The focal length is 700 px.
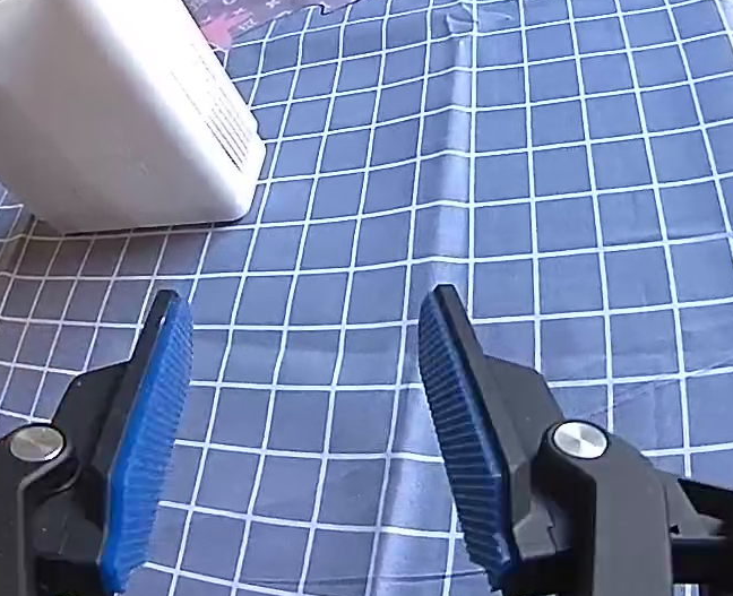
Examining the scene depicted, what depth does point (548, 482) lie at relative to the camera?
3.30 inches

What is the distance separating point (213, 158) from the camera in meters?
0.300

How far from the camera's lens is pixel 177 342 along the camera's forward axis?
115mm

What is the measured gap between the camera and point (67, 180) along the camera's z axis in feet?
1.046

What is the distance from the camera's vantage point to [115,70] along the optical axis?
24.5 cm

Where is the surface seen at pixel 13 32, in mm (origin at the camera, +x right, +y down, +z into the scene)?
(-135, -97, 227)

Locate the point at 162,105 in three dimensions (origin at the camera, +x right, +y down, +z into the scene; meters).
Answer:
(-0.083, -0.077, 0.267)

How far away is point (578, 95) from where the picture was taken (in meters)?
0.302

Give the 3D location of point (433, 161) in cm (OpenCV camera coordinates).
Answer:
(3.1, -6.1, 30.9)

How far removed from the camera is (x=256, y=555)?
0.810 ft

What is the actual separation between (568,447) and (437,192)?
0.740 feet

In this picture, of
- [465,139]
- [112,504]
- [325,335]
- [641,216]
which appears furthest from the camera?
[465,139]

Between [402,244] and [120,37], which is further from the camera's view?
[402,244]

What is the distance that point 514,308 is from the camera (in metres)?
0.263

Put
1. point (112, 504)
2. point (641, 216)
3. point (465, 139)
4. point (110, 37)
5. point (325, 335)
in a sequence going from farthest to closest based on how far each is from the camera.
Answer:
point (465, 139) → point (325, 335) → point (641, 216) → point (110, 37) → point (112, 504)

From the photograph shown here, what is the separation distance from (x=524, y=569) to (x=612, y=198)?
0.222 m

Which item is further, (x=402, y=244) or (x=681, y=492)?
(x=402, y=244)

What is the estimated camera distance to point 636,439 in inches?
8.74

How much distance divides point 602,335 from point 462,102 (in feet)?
0.454

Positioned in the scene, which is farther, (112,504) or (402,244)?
(402,244)

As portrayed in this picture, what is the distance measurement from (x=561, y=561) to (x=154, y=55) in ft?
0.797

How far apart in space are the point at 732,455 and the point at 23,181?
34.2cm

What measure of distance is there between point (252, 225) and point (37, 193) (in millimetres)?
119
